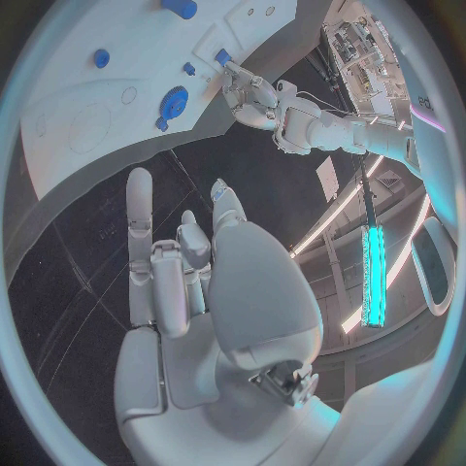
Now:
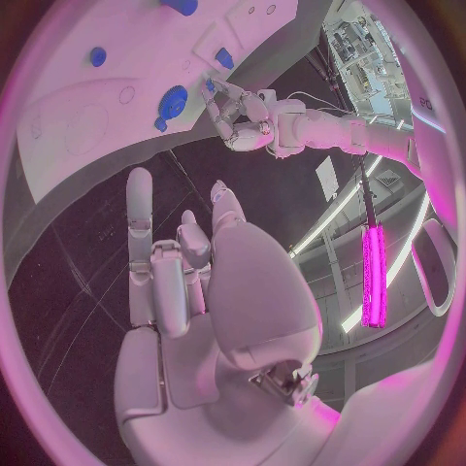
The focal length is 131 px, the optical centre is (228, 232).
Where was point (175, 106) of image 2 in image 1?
[176, 106]
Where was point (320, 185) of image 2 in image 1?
[321, 186]
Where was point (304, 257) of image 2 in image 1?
[304, 258]
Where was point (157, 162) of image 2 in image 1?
[158, 162]
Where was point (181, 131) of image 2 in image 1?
[181, 131]
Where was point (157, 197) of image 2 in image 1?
[158, 196]
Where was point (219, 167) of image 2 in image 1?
[220, 166]
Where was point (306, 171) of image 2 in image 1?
[306, 171]
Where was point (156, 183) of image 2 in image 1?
[157, 183]
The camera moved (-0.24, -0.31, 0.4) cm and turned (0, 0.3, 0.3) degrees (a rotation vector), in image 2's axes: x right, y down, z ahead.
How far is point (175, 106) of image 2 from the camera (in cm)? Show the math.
In image 1: (176, 106)
Lens distortion: too large to triangulate
Depth by eye ≈ 17.9 cm
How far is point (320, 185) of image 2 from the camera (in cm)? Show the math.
In image 1: (321, 186)
Lens distortion: too large to triangulate
Depth by eye ≈ 98.9 cm
